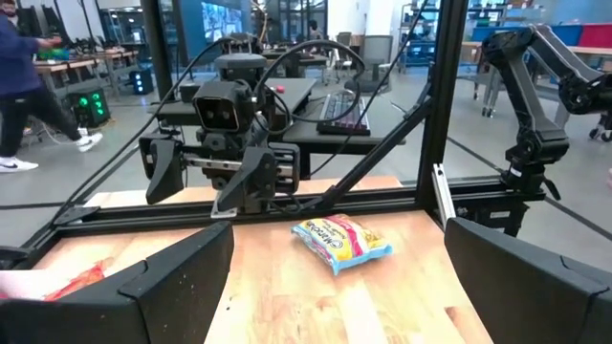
To aim at the packet at pixel [342, 242], where should the TCP go, across and up or down? (Unit: mm)
=> Shift it 43 mm to the right and 211 mm down.
How far is the packet at pixel [342, 242] in front of your fingers, counting only the gripper's forward direction? (Unit: mm)
=> About 328 mm, forward only.
